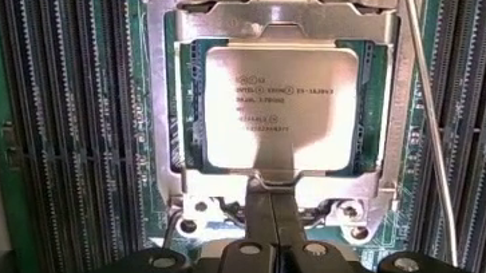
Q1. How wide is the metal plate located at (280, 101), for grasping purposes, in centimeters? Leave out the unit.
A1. 4.3

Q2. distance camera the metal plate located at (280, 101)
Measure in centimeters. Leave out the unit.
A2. 15.0

